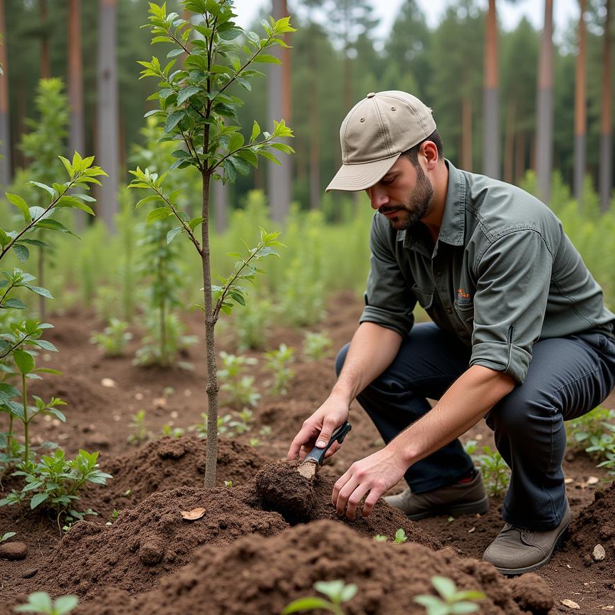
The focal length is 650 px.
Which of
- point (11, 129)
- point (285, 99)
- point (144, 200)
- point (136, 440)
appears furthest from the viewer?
point (11, 129)

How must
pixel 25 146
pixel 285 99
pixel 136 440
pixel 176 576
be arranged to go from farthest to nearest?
pixel 285 99, pixel 25 146, pixel 136 440, pixel 176 576

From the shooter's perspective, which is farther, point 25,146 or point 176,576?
point 25,146

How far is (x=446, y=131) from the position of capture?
27585 millimetres

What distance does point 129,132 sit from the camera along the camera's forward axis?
92.3 feet

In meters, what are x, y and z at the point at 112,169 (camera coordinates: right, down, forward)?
(-3.41, -2.42, 11.37)

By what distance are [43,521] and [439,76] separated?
1039 inches

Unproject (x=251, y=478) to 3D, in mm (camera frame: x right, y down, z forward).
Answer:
(-241, 740, 2844)

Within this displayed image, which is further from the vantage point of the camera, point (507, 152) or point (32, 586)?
point (507, 152)

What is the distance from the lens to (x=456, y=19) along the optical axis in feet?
85.9

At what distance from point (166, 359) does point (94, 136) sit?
24.1 metres

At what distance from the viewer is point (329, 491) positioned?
8.15 ft

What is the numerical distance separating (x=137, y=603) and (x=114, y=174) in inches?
431

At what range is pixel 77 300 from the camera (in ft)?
27.9

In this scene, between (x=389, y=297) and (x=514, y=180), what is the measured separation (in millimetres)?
31044

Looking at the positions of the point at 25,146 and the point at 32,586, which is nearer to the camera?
the point at 32,586

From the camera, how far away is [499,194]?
103 inches

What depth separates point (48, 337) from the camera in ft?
20.4

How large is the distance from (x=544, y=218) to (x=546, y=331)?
1.64 feet

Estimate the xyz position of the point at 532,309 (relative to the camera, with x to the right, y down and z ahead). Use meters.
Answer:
(0.83, 0.01, 2.37)

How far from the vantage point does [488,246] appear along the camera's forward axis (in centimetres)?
246

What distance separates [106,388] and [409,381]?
2964 mm

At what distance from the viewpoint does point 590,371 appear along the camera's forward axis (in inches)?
105
